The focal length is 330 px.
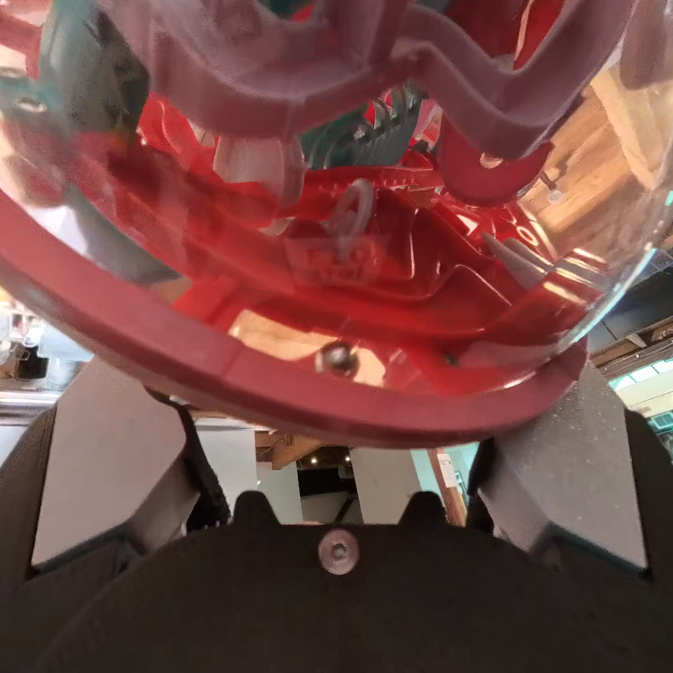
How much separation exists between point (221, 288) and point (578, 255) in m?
0.07

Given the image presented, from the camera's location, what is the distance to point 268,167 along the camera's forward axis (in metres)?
0.06

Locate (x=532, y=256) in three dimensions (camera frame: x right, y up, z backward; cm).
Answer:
(4.0, 1.7, -6.6)

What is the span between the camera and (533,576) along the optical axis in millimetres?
48

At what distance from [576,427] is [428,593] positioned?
0.05m

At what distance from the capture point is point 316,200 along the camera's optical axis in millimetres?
66

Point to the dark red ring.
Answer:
(203, 337)

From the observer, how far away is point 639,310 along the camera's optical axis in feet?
11.16

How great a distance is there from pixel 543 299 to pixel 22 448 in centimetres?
11.1

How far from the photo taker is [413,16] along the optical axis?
0.184ft

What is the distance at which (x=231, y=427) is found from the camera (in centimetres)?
509.3

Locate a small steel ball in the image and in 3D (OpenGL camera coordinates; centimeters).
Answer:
(336,357), at (0.0, -0.4, -6.3)

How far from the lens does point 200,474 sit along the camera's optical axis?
75 millimetres

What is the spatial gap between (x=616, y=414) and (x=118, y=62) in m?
0.12

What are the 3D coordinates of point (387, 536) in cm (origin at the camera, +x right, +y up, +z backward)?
(0.8, -3.0, -5.2)

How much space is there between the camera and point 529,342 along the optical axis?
0.07 meters
